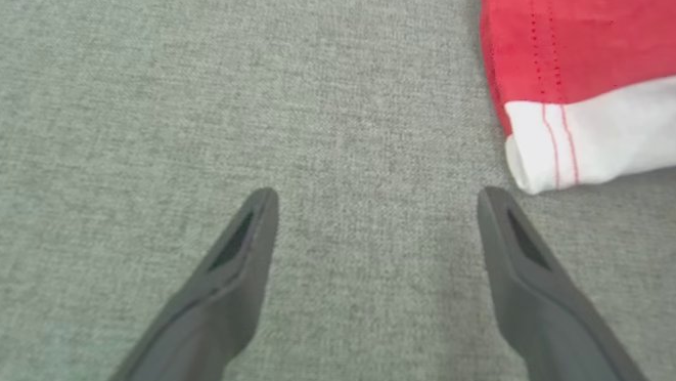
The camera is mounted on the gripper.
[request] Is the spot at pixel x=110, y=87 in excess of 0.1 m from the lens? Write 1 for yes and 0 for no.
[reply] 1
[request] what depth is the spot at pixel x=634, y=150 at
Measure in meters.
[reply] 0.120
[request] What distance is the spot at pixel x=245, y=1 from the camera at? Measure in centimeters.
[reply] 16.2
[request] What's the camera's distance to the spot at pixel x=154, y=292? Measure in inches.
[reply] 4.3
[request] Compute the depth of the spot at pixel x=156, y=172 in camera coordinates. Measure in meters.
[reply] 0.124
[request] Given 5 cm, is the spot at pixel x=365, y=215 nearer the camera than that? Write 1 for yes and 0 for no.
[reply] 0
